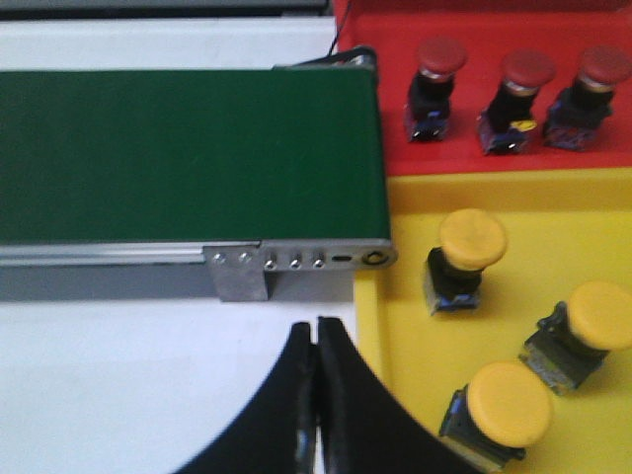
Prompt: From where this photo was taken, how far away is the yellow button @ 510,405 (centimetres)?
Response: 22.6 cm

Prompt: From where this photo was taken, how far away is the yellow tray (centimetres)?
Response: 37.2 cm

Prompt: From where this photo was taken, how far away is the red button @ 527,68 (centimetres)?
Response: 34.9 cm

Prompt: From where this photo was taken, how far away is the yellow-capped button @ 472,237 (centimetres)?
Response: 27.3 cm

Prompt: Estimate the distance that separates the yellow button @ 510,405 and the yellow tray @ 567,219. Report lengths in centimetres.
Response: 19.8 cm

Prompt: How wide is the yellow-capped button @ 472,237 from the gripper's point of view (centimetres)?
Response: 3.8 cm

